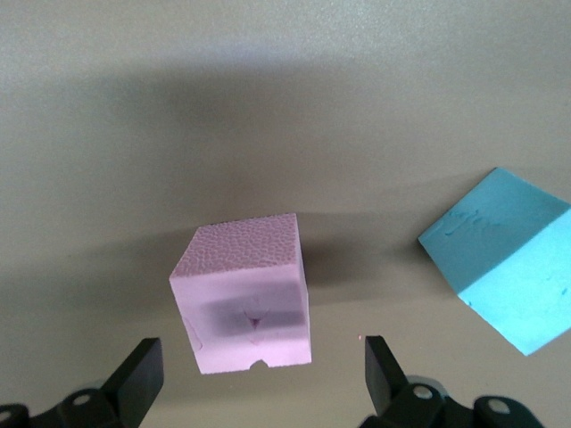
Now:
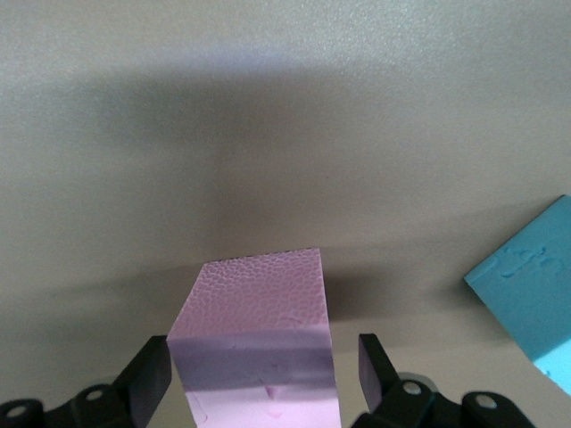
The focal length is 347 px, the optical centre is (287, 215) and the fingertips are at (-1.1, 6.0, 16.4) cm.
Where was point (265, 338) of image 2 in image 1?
[247, 276]
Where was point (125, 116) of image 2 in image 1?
[131, 100]
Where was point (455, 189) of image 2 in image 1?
[407, 162]
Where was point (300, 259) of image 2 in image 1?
[279, 221]
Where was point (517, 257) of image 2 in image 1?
[457, 218]
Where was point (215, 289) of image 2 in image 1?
[208, 244]
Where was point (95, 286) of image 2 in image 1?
[104, 247]
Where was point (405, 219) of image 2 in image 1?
[367, 188]
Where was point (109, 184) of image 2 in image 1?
[118, 158]
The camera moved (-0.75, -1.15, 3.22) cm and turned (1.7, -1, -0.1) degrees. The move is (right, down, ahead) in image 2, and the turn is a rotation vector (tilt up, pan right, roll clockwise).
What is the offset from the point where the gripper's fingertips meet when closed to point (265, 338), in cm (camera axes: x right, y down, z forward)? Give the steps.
In image 1: (247, 276)
Lens distortion: small
Corrected for the turn = (247, 276) rotated by (-1.7, 1, 0.1) degrees = (253, 286)
Shift in y = 286 - 338 = -52 px
Pixels from centre = 286 - 215 = 71 px
Depth = (focal length · move down - pixels from centre · move ahead) / shift = (347 · (-1.15) - 71 · 3.22) / (-52) = (-399.05 - 228.62) / (-52) = -627.67 / (-52) = 12.1 cm
Right of the camera = (x - centre x) · depth / focal length = (265 - 287) · 12.1 / 347 = -0.8 cm
Down from the camera = (y - centre y) · depth / focal length = (338 - 215) · 12.1 / 347 = 4.3 cm
From the fingertips = (right, down, depth) - fingertips = (-0.8, 4.3, 12.1) - (-1.1, 6.0, 16.4) = (0.3, -1.7, -4.3) cm
Between the fingers? no
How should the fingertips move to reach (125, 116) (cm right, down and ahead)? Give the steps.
In image 1: (131, 100)
Lens distortion: small
Corrected for the turn = (131, 100) rotated by (-1.7, 1, 0.1) degrees = (140, 112)
Shift in x = 140 - 125 = 15 px
Pixels from centre = 140 - 287 = -147 px
Depth = (focal length · move right - pixels from centre · move ahead) / shift = (347 · (-0.75) - (-147) · 3.22) / 15 = (-260.25 - (-473.34)) / 15 = 213.09 / 15 = 14.2 cm
Right of the camera = (x - centre x) · depth / focal length = (125 - 287) · 14.2 / 347 = -6.6 cm
Down from the camera = (y - centre y) · depth / focal length = (116 - 215) · 14.2 / 347 = -4.1 cm
From the fingertips = (right, down, depth) - fingertips = (-6.6, -4.1, 14.2) - (-1.1, 6.0, 16.4) = (-5.5, -10.1, -2.2) cm
Between the fingers? no
